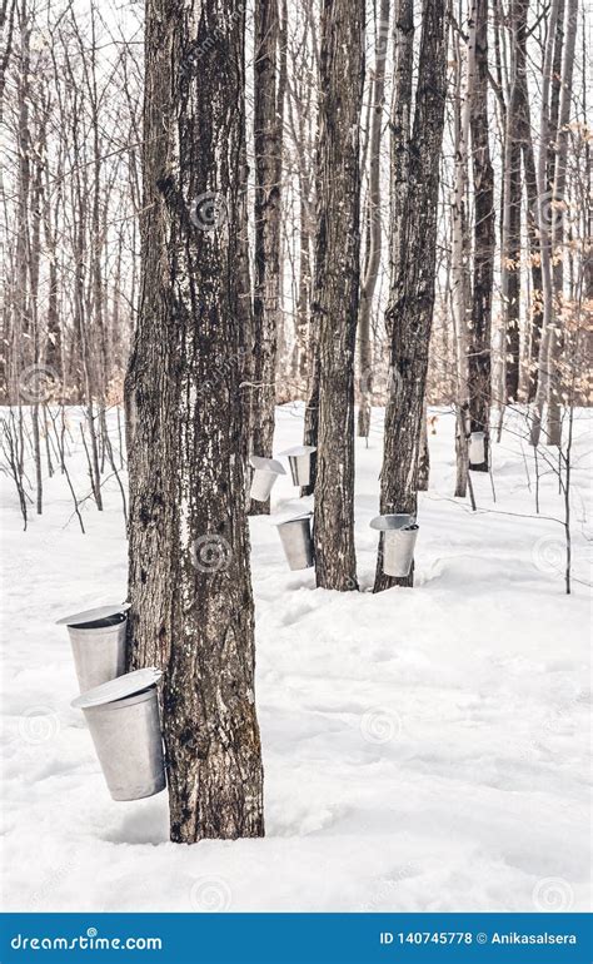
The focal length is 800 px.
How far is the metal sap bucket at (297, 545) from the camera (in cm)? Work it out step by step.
Edges: (295, 516), (295, 571)
Physical size ≈ 37.7 cm
Apparent size = 571 - 516 = 55 px
Depth = focal length × physical size / apparent size = 800 × 37.7 / 55 = 548.4 cm
